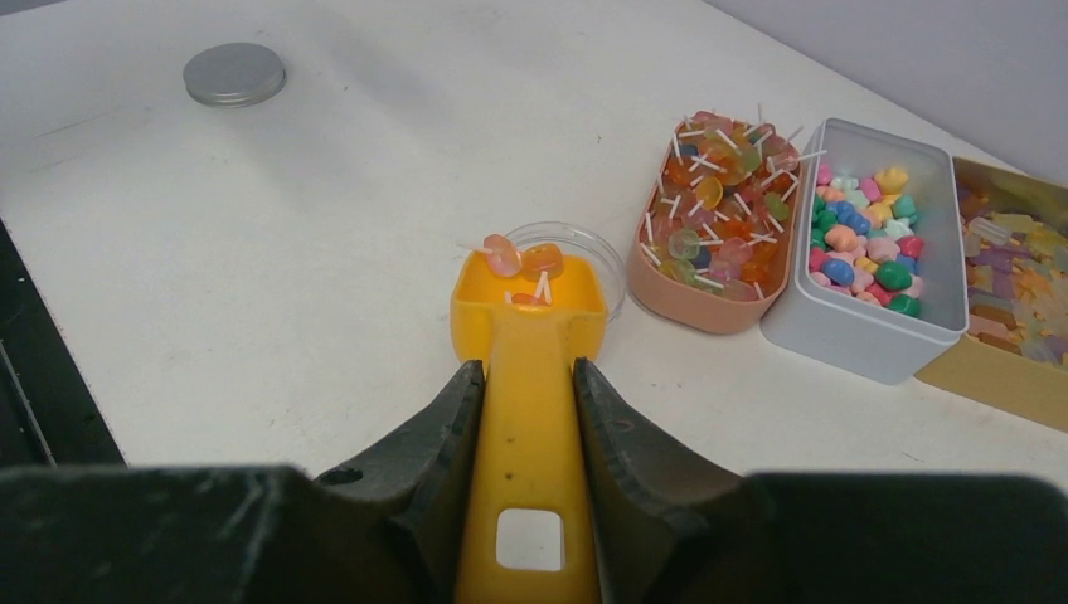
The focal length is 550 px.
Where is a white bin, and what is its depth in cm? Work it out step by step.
Pixel: (877, 342)
Opposite edges: (795, 233), (965, 279)
Apparent span = sqrt((965 - 795)^2 + (279 - 233)^2) = 176 px
Real span: about 10.7 cm
Distance = focal length * real span / apparent span = 550 * 10.7 / 176 = 33.4 cm
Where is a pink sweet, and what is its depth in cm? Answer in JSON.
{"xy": [884, 251], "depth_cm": 38.9}
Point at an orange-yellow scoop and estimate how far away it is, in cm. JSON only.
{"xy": [528, 340], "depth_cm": 14.4}
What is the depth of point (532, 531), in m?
0.098
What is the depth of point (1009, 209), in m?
0.441
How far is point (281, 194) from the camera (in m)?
0.415
